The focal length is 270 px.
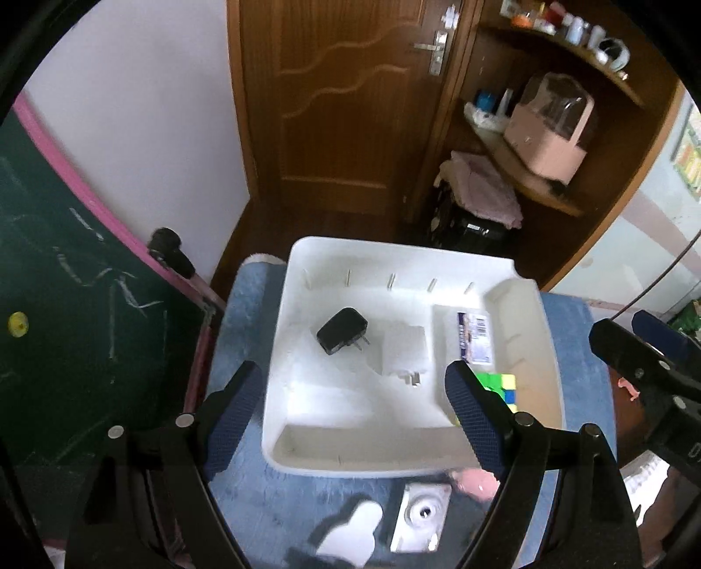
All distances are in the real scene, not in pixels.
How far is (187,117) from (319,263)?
74.7cm

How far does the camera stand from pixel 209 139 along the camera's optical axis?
0.768m

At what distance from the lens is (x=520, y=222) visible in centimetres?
83.0

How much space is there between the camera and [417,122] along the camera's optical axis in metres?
0.922

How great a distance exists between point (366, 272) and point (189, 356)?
0.339 metres

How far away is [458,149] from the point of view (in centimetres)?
98.0

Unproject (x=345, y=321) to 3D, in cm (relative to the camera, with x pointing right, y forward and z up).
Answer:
(-0.7, 31.6, -3.4)

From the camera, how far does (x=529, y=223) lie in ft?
2.618

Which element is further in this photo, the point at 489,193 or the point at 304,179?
the point at 304,179

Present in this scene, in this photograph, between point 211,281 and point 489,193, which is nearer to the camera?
point 489,193

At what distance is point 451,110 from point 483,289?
34.46 inches

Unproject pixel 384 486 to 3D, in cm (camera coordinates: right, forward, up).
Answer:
(3.7, 23.8, -21.4)

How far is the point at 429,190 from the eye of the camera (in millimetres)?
1179

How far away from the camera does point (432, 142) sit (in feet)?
3.194

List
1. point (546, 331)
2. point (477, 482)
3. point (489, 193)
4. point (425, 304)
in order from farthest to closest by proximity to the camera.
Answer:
point (489, 193) → point (425, 304) → point (546, 331) → point (477, 482)

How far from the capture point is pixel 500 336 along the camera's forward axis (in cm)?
34.2

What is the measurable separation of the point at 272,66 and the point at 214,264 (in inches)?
33.74

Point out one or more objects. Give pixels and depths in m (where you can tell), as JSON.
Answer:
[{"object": "white plug charger", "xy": [402, 350], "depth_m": 0.299}, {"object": "brown door", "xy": [342, 110], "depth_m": 0.907}, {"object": "green board", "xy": [65, 306]}, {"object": "clear labelled box", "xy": [472, 337]}, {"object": "white divided tray", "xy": [394, 250], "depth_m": 0.308}, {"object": "black plug charger", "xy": [342, 330], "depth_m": 0.310}]
